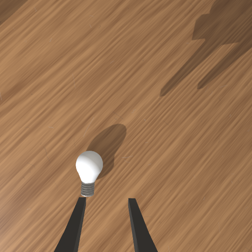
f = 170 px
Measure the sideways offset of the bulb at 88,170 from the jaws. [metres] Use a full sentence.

Seen from the wrist camera, the bulb at 88,170 is offset from the fingertips by 0.018 metres to the left.

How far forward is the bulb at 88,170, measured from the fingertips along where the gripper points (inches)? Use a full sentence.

Counting only the direction the gripper points, the bulb at 88,170 is ahead of the jaw tips by 1.6 inches.

